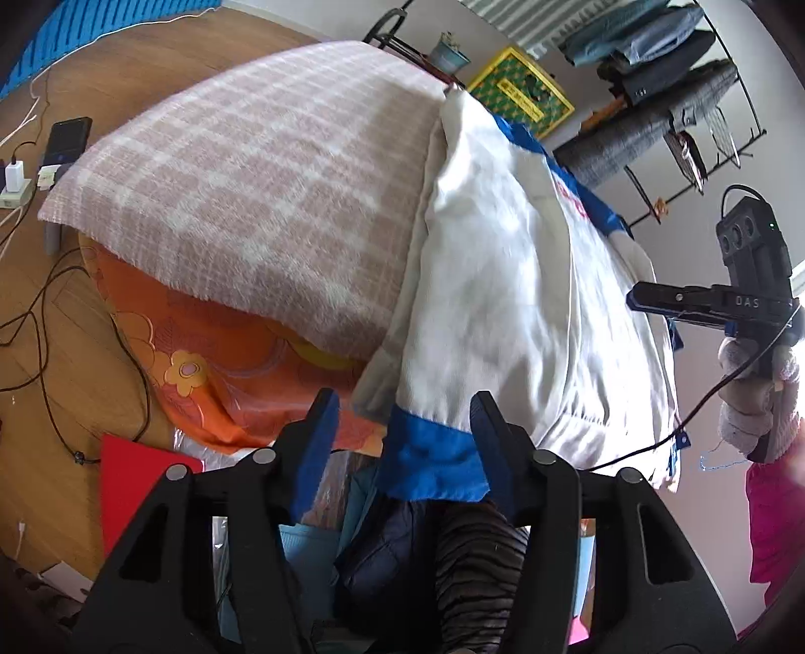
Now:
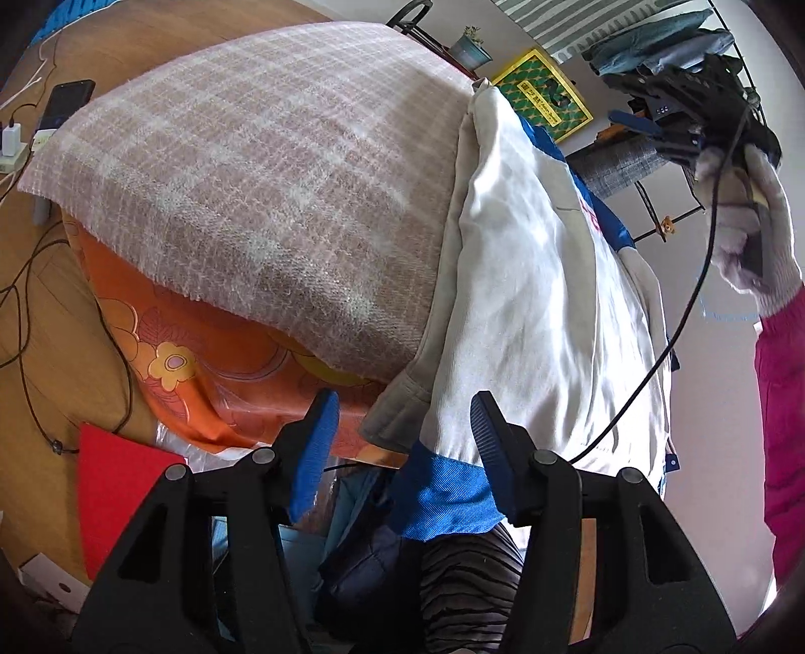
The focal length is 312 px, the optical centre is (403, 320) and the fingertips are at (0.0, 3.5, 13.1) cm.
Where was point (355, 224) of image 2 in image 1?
[332, 227]
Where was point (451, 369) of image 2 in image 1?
[417, 338]
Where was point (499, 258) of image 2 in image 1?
[460, 243]
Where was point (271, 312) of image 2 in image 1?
[266, 304]
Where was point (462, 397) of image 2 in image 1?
[430, 363]
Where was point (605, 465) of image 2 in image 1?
[595, 438]
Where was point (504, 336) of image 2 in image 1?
[466, 309]
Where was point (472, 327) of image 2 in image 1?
[434, 302]
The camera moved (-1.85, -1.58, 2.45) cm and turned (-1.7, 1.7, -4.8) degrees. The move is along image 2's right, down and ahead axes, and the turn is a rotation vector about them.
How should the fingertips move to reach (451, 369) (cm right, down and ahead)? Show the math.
Same point in image 1: (417, 338)
Lens distortion: small
Corrected for the turn = (417, 338) rotated by (1.7, -1.7, 4.8) degrees = (407, 329)
Parallax in x = 407 − 451 = -44 px
Pixels from centre = 407 − 403 = 4 px
Depth = (focal length × move right − pixels from centre × move ahead) / parallax = (312 × (-1.85) − 4 × 2.45) / (-44) = (-577.2 − 9.8) / (-44) = -587 / (-44) = 13.3 cm
Right of the camera = (x − centre x) × depth / focal length = (451 − 403) × 13.3 / 312 = 2.0 cm
Down from the camera = (y − centre y) × depth / focal length = (369 − 320) × 13.3 / 312 = 2.1 cm
From the fingertips = (right, down, depth) − fingertips = (2.0, 2.1, 13.3) − (0.0, 3.5, 13.1) = (2.0, -1.4, 0.2) cm
Would closing now pinch that exact spot? maybe
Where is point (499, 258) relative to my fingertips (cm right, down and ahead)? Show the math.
Same point in image 1: (460, 243)
Lens distortion: small
Corrected for the turn = (460, 243) rotated by (1.7, -1.7, 4.8) degrees = (458, 238)
Parallax in x = 458 − 499 = -41 px
Pixels from centre = 458 − 403 = 55 px
Depth = (focal length × move right − pixels from centre × move ahead) / parallax = (312 × (-1.85) − 55 × 2.45) / (-41) = (-577.2 − 134.75) / (-41) = -711.95 / (-41) = 17.4 cm
Right of the camera ≈ 5.7 cm
Down from the camera ≈ -3.6 cm
From the fingertips = (right, down, depth) − fingertips = (5.7, -3.6, 17.4) − (0.0, 3.5, 13.1) = (5.7, -7.1, 4.3) cm
Would closing now pinch that exact spot? no
